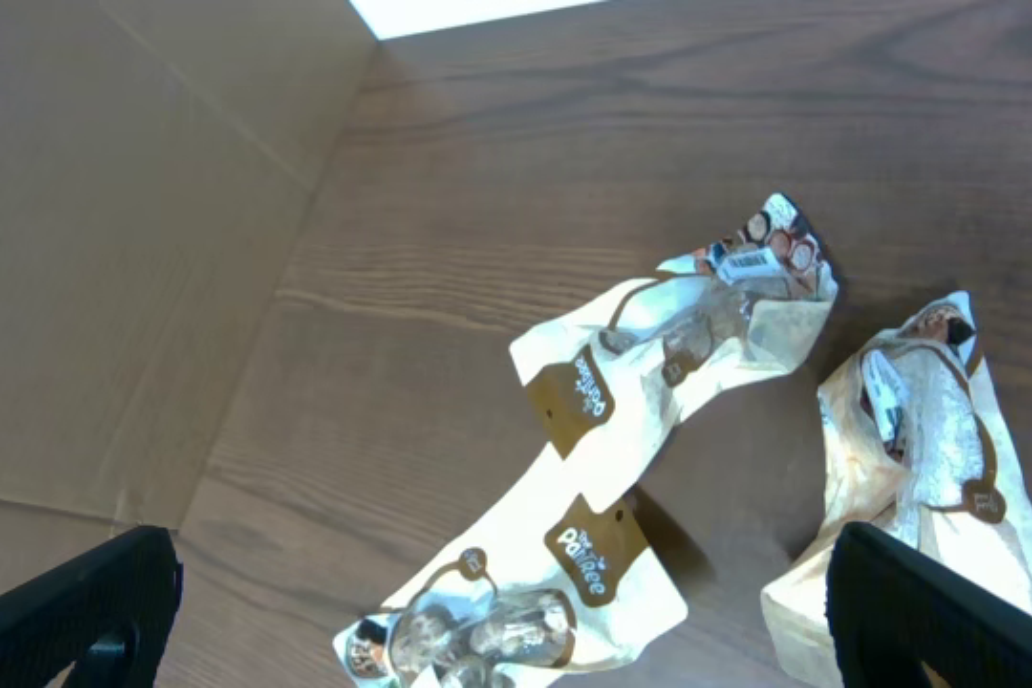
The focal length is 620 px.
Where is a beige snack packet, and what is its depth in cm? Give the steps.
Position in the image: (706, 327)
Edge pixels: (547, 429), (830, 273)
Apparent size = √((830 − 547)² + (429 − 273)²) = 323 px
Physical size ≈ 20.6 cm
Depth = focal length × physical size / apparent size = 620 × 20.6 / 323 = 39.5 cm
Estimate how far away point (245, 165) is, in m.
0.626
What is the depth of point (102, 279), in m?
0.523
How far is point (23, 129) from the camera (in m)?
0.466
